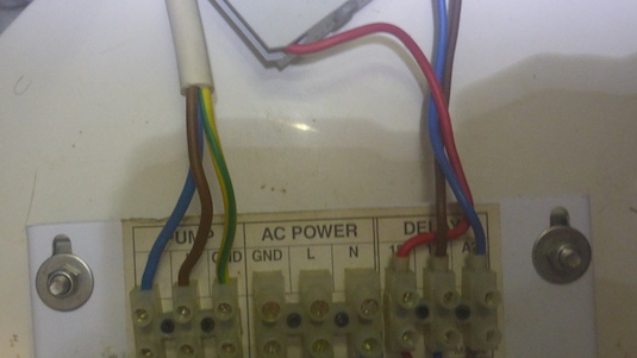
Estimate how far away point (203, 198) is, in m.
0.184
